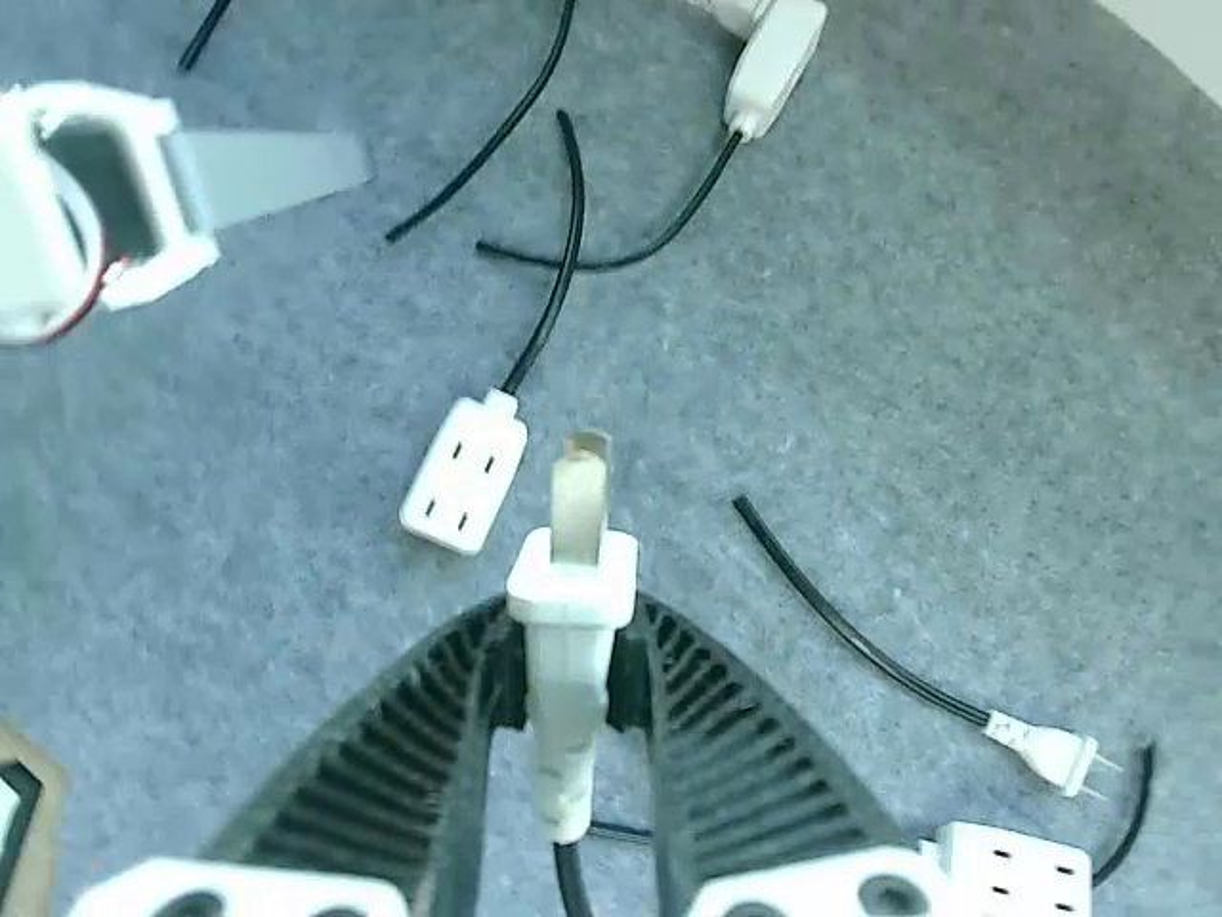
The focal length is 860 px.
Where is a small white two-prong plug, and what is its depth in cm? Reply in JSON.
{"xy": [1062, 755], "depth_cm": 31.6}
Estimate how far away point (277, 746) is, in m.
0.29
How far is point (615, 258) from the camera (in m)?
0.33
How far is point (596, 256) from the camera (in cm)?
33.4
